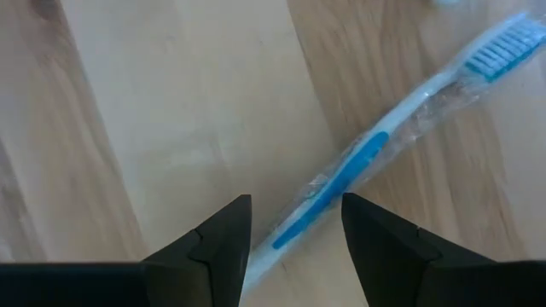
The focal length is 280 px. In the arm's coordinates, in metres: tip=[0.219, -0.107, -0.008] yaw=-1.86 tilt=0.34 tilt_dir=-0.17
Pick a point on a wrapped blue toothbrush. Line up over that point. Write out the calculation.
Wrapped blue toothbrush: pixel (366, 166)
Spot straight below the gripper: (300, 204)
Offset right in the picture ~ 0.025 m
Offset up in the picture ~ 0.015 m
Picture right, in the arm's axes = (cos(yaw), sin(yaw)) = (cos(-1.86), sin(-1.86)) = (-0.285, -0.958)
Picture up, in the arm's axes = (-sin(yaw), cos(yaw)) = (0.958, -0.285)
Move = offset right * picture right + offset up * picture up = 0.025 * (-0.285, -0.958) + 0.015 * (0.958, -0.285) = (0.007, -0.028) m
Target = tip + move = (0.219, -0.107) + (0.007, -0.028) = (0.226, -0.135) m
Distance to move = sqrt(0.007**2 + (-0.028)**2) = 0.029 m
Lined up before moving (within 0.02 m)? 0.029 >= 0.02, so no
